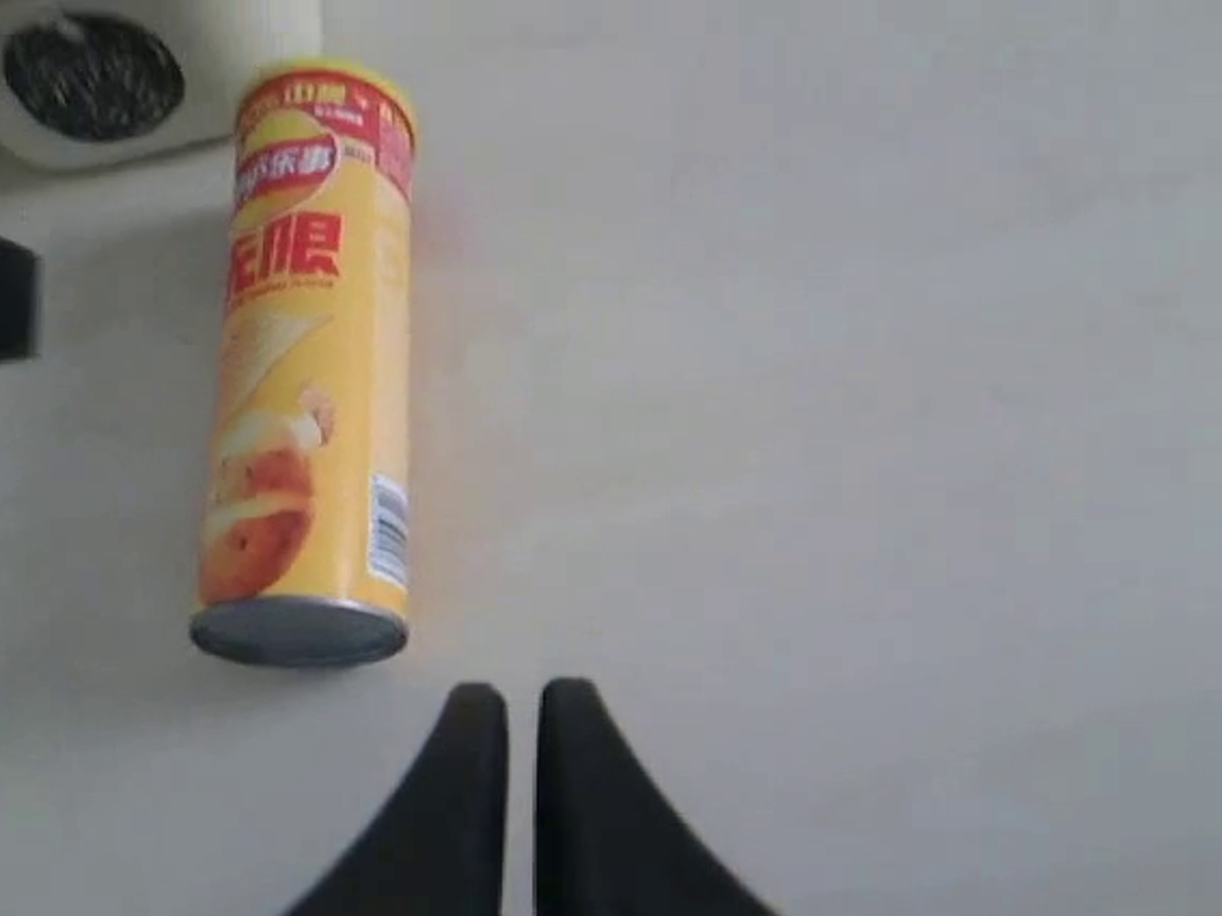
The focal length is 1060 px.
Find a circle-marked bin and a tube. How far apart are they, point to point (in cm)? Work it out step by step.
Circle-marked bin: at (102, 85), depth ≈ 43.1 cm
Tube: at (307, 429), depth ≈ 33.1 cm
Gap in the image plane ≈ 17.5 cm
Depth gap = 43.1 − 33.1 = 10.0 cm
Straight-line distance = √(gap in the image plane² + depth gap²) = √(17.5² + 10.0²) = 20.2 cm
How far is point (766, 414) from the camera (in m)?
0.381
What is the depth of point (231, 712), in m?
0.365
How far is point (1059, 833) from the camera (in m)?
0.308
